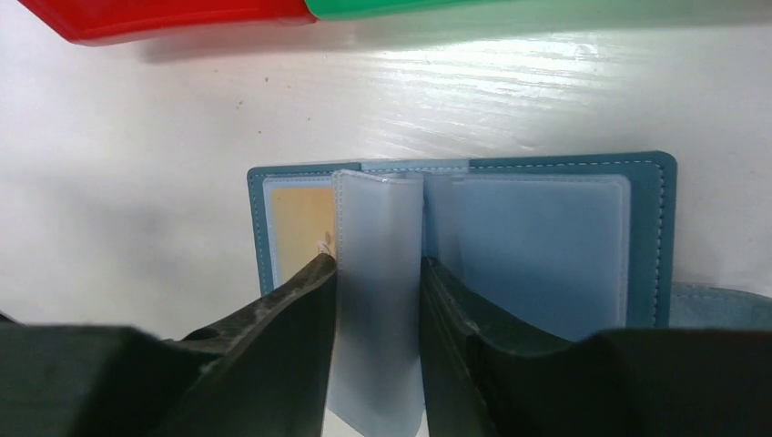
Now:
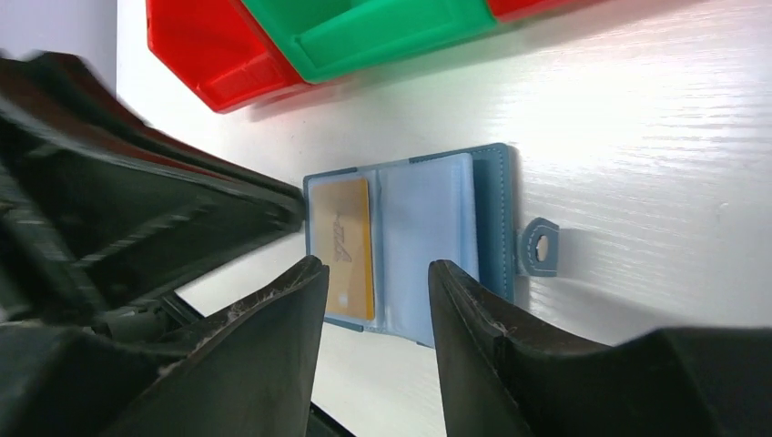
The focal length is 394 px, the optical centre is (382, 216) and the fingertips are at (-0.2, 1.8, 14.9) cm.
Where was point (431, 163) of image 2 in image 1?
[555, 182]
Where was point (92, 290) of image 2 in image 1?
out of view
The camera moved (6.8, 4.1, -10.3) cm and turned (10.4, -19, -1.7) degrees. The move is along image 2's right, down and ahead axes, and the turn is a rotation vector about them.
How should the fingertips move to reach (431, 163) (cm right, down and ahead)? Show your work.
In image 1: (555, 182)
Lens distortion: small
With the camera's turn undone = (555, 182) rotated by (-10.4, 19, 1.7) degrees = (747, 264)
Shift in x = 747 - 431 = 316 px
Pixels from centre = 747 - 382 = 365 px
Depth = (focal length · move right - pixels from centre · move ahead) / shift = (394 · 6.8 - 365 · (-10.3)) / 316 = (2679.2 - (-3759.5)) / 316 = 6438.7 / 316 = 20.4 cm
Right of the camera = (x - centre x) · depth / focal length = (431 - 382) · 20.4 / 394 = 2.5 cm
Down from the camera = (y - centre y) · depth / focal length = (163 - 216) · 20.4 / 394 = -2.7 cm
Offset = (right, down, depth) - fingertips = (2.5, -2.7, 20.4) - (-0.2, 1.8, 14.9) = (2.7, -4.5, 5.5) cm
Between the fingers? no
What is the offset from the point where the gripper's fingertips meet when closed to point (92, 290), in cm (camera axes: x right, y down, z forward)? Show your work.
In image 1: out of view, so can't triangulate
Depth ≈ 14.3 cm
Right of the camera ≈ -10.7 cm
Down from the camera ≈ 2.7 cm
Offset = (right, down, depth) - fingertips = (-10.7, 2.7, 14.3) - (-0.2, 1.8, 14.9) = (-10.5, 0.9, -0.6) cm
Between the fingers? no
